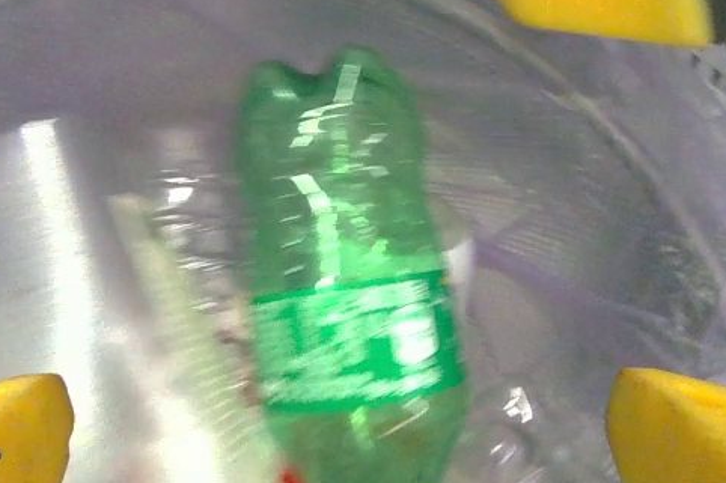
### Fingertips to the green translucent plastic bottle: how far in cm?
6.4 cm in a straight line.

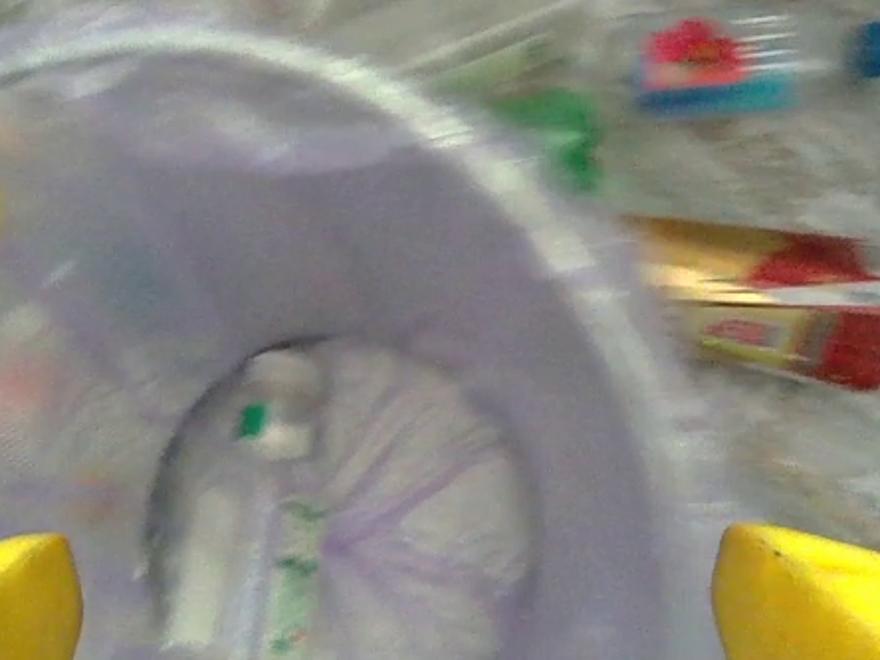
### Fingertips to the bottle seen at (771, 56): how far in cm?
40.4 cm in a straight line.

